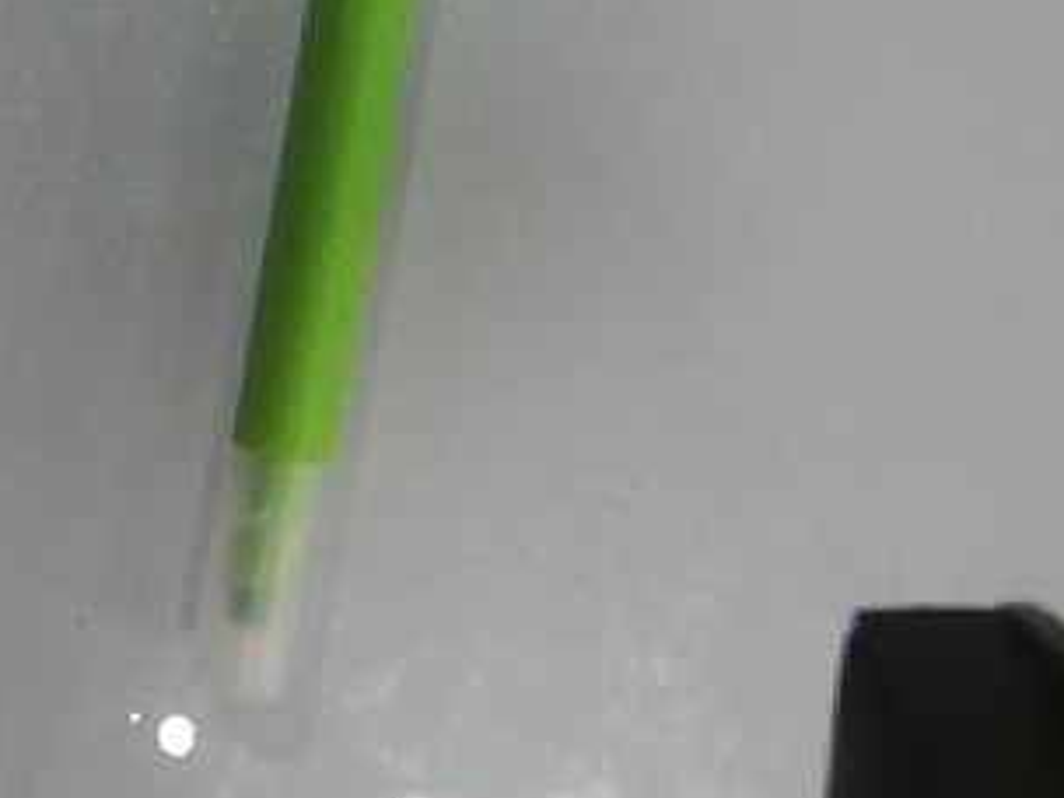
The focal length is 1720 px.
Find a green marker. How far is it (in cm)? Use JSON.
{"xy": [327, 208], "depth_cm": 25.1}
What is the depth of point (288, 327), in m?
0.250
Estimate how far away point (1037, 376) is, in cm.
26.6
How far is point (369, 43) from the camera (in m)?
0.252
